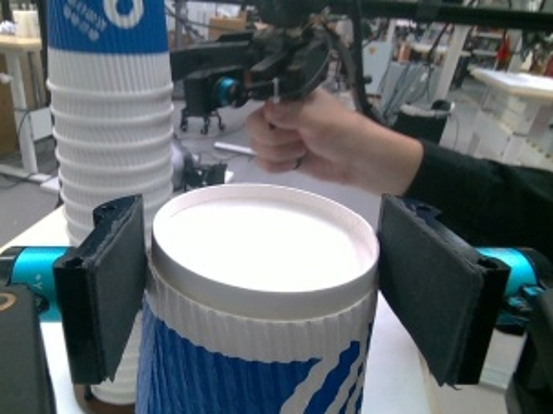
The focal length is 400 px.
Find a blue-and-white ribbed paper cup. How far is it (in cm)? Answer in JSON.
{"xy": [260, 307], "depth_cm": 8.0}
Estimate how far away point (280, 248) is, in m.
0.097
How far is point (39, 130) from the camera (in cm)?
213.2
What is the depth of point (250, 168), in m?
2.642
